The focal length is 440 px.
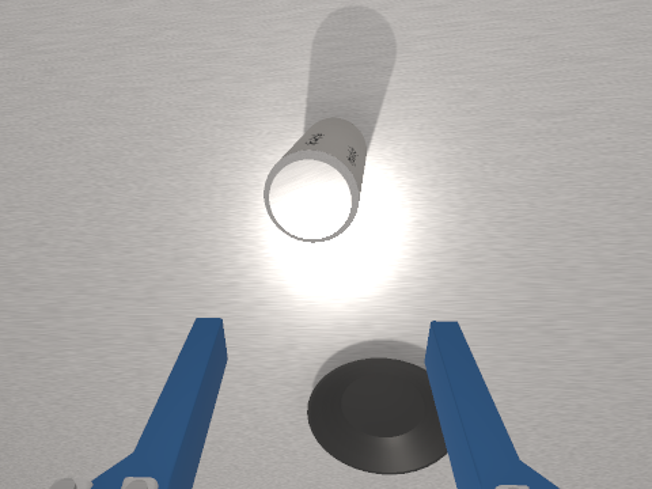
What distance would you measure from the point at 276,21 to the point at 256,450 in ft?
1.455

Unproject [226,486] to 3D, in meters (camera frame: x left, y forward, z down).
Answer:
(0.123, 0.540, 0.297)

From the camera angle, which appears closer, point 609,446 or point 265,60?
point 265,60

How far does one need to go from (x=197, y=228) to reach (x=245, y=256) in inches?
1.96

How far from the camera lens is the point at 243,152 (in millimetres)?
371

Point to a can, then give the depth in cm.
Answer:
[318,182], 23.5 cm

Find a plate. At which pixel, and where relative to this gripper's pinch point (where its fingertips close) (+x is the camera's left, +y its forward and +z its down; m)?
[378, 416], offset (-0.054, 0.316, 0.147)

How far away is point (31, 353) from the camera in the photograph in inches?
19.33

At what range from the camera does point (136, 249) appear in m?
0.421

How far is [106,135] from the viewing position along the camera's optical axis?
379 millimetres

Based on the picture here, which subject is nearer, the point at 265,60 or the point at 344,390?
the point at 265,60

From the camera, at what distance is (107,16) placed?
0.341 m

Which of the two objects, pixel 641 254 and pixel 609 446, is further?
pixel 609 446

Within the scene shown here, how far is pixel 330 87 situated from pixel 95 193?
235 millimetres

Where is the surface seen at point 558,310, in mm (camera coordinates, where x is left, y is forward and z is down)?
(-205, 396, 58)

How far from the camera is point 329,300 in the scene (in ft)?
1.374

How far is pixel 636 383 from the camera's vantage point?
41.6cm

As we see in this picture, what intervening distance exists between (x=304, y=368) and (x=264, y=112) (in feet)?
0.837

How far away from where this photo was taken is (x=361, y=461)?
0.471 m
